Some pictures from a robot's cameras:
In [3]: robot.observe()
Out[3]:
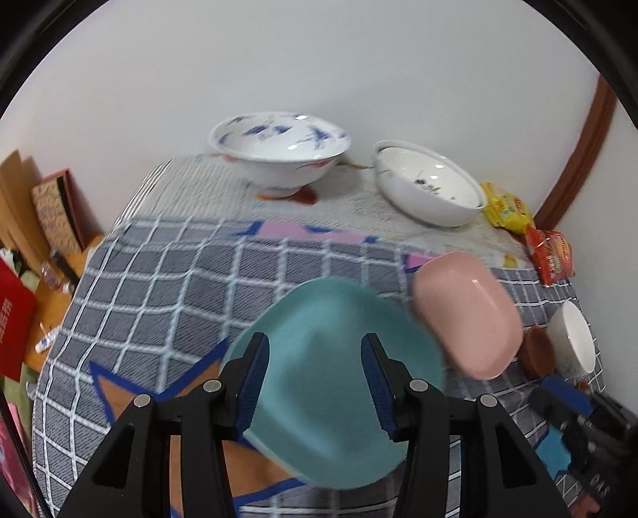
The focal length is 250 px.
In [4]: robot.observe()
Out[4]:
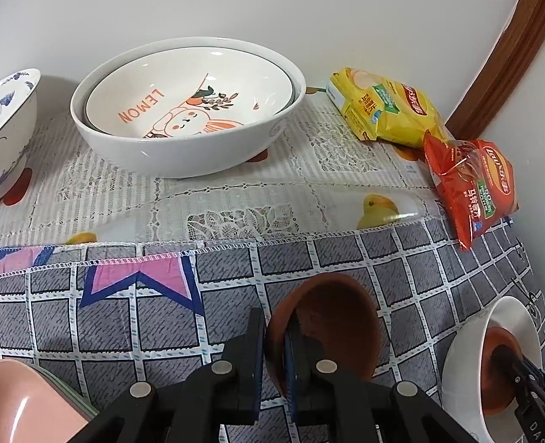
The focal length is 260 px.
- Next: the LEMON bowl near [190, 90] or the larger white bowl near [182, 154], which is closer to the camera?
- the larger white bowl
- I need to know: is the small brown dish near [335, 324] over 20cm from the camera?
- nope
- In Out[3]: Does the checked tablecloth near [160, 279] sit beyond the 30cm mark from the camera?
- nope
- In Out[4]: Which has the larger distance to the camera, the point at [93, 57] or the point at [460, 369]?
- the point at [93, 57]
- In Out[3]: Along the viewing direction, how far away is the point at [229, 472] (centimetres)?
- 12.2cm
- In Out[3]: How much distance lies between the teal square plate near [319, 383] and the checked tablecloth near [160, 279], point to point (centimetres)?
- 17.3cm
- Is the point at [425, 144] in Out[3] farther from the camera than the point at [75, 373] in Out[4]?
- yep
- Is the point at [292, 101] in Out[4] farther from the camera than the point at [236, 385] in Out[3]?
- yep
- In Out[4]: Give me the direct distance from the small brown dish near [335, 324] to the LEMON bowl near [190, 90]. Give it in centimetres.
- 26.5cm
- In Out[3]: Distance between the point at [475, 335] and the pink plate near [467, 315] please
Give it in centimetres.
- 2.6cm
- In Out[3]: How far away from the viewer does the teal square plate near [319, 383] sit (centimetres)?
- 16.5cm
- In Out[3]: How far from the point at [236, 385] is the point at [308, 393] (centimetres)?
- 9.7cm
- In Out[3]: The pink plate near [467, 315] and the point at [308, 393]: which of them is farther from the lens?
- the pink plate near [467, 315]
